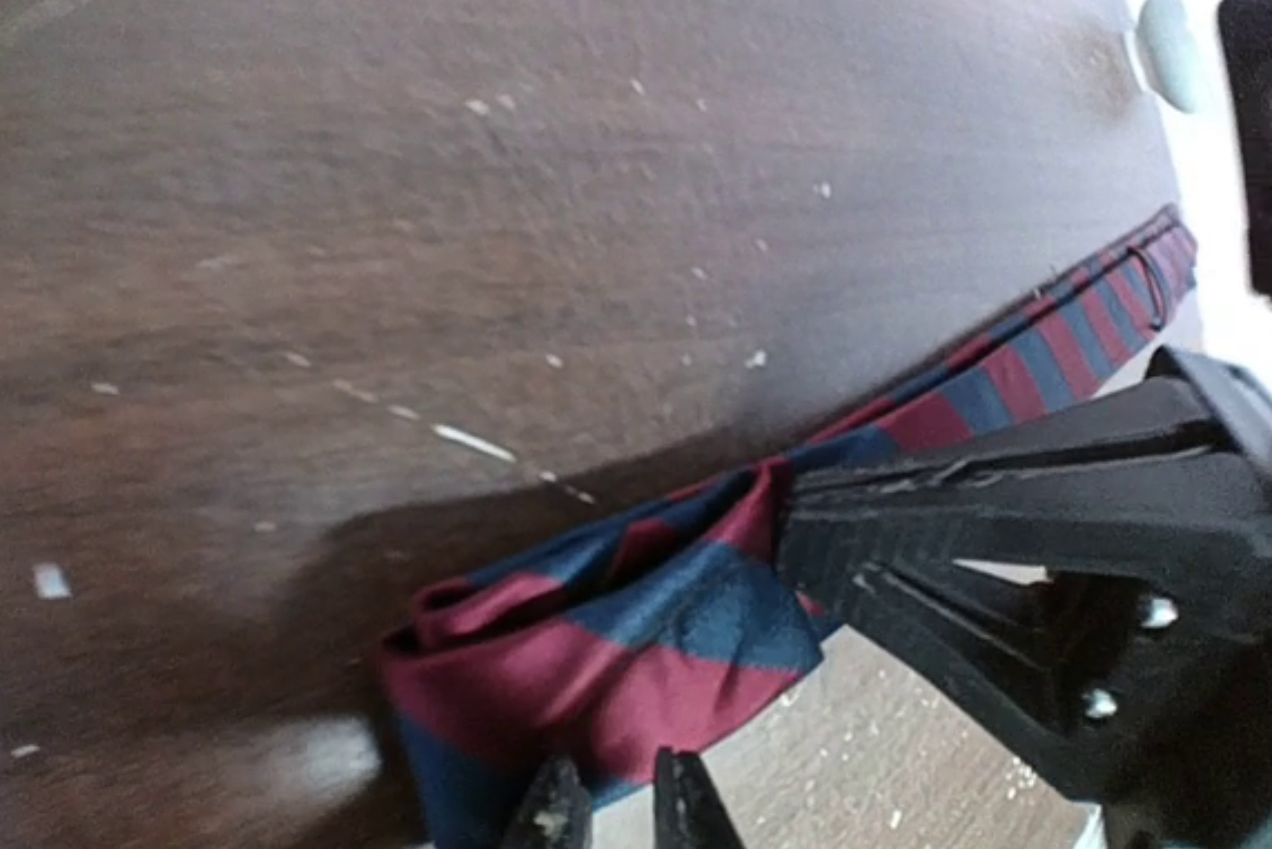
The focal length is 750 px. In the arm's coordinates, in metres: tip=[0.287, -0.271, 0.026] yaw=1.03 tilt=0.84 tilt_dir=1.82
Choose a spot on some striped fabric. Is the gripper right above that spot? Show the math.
Striped fabric: pixel (644, 631)
Going straight down, the gripper lands at: (620, 781)
Offset right in the picture ≈ 0.007 m
Offset up in the picture ≈ 0.020 m
Picture right, in the arm's axes = (cos(yaw), sin(yaw)) = (cos(1.03), sin(1.03)) = (0.515, 0.857)
Picture up, in the arm's axes = (-sin(yaw), cos(yaw)) = (-0.857, 0.515)
Move = offset right × picture right + offset up × picture up = 0.007 × (0.515, 0.857) + 0.020 × (-0.857, 0.515) = (-0.014, 0.016) m
New position = tip + move = (0.287, -0.271) + (-0.014, 0.016) = (0.273, -0.255) m
Length of the move = √((-0.014)² + 0.016²) = 0.021 m
Lined up (within 0.02 m)? 0.021 ≥ 0.02, so no
